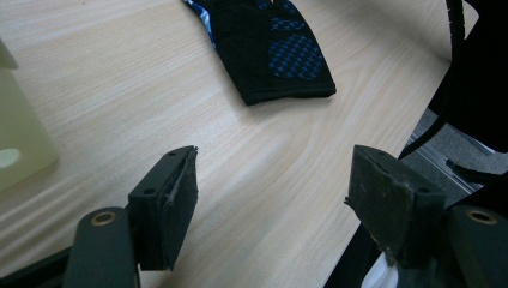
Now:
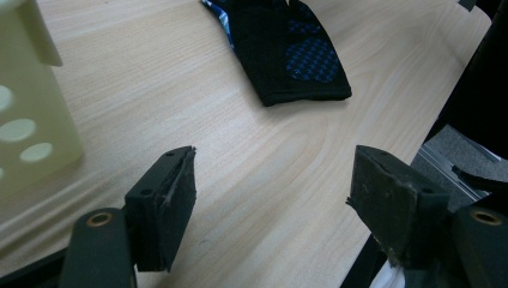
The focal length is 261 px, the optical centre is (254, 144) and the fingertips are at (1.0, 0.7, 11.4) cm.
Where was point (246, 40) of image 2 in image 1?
[227, 38]
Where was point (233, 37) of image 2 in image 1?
[214, 36]
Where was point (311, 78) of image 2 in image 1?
[295, 76]
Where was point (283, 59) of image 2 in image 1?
[265, 57]
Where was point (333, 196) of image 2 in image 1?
[317, 194]
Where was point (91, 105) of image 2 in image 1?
[67, 108]
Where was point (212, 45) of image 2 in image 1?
[194, 44]
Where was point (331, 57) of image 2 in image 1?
[315, 53]
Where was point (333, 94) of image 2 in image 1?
[317, 91]
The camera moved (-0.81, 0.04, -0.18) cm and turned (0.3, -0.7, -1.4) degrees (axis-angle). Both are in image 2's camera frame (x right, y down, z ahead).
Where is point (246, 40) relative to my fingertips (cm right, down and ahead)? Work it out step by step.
Match in image 1: (227, 38)
Lens distortion: small
With the camera's turn undone = (227, 38) rotated by (-0.3, 0.7, 1.4) degrees = (233, 39)
Shift in x = 233 − 246 = -13 px
Pixels from centre = 233 − 254 = -21 px
Depth = (focal length × move right − pixels from centre × move ahead) ÷ shift = (261 × (-0.81) − (-21) × (-0.18)) ÷ (-13) = (-211.41 − 3.78) ÷ (-13) = -215.19 ÷ (-13) = 16.6 cm
Right of the camera = (x − centre x) × depth ÷ focal length = (246 − 254) × 16.6 ÷ 261 = -0.5 cm
Down from the camera = (y − centre y) × depth ÷ focal length = (40 − 144) × 16.6 ÷ 261 = -6.6 cm
Offset = (right, down, depth) − fingertips = (-0.5, -6.6, 16.6) − (1.0, 0.7, 11.4) = (-1.5, -7.3, 5.2) cm
Between the fingers? no
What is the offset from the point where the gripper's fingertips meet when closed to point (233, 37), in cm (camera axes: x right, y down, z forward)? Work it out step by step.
Match in image 1: (214, 36)
Lens distortion: small
With the camera's turn undone = (214, 36) rotated by (-0.3, 0.7, 1.4) degrees = (220, 37)
Shift in x = 220 − 233 = -13 px
Pixels from centre = 220 − 254 = -34 px
Depth = (focal length × move right − pixels from centre × move ahead) ÷ shift = (261 × (-0.81) − (-34) × (-0.18)) ÷ (-13) = (-211.41 − 6.12) ÷ (-13) = -217.53 ÷ (-13) = 16.7 cm
Right of the camera = (x − centre x) × depth ÷ focal length = (233 − 254) × 16.7 ÷ 261 = -1.3 cm
Down from the camera = (y − centre y) × depth ÷ focal length = (37 − 144) × 16.7 ÷ 261 = -6.8 cm
Offset = (right, down, depth) − fingertips = (-1.3, -6.8, 16.7) − (1.0, 0.7, 11.4) = (-2.3, -7.5, 5.3) cm
Between the fingers? no
